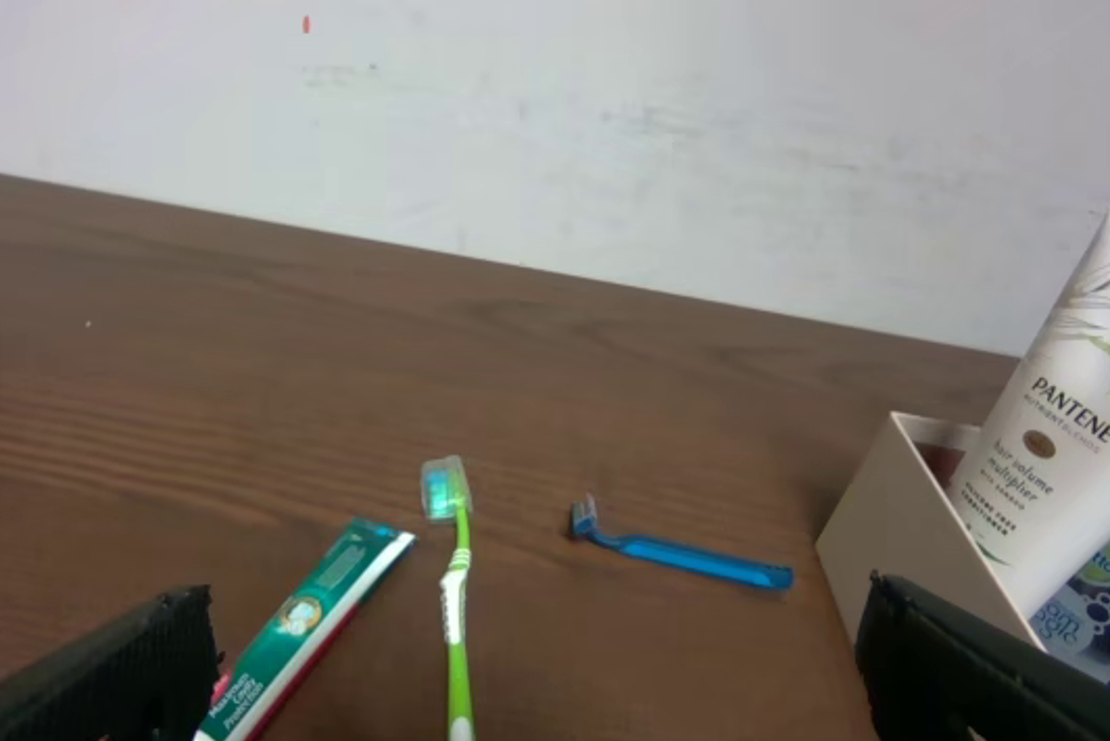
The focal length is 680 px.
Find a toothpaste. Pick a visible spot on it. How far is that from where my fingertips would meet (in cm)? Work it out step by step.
Where the fingertips would meet: pixel (518, 617), depth ≈ 9.5 cm
Toothpaste: pixel (316, 629), depth ≈ 25.4 cm
Forward = object depth - fingertip depth = 25.4 - 9.5 = 15.9 cm
Right of the fingertips ≈ -7.8 cm
Down from the fingertips ≈ 6.1 cm
Total distance = sqrt(forward^2 + right^2 + down^2) = sqrt(15.9^2 + (-7.8)^2 + 6.1^2) = 18.7 cm
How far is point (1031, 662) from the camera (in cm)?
6.8
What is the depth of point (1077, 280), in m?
0.24
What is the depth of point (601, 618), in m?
0.30
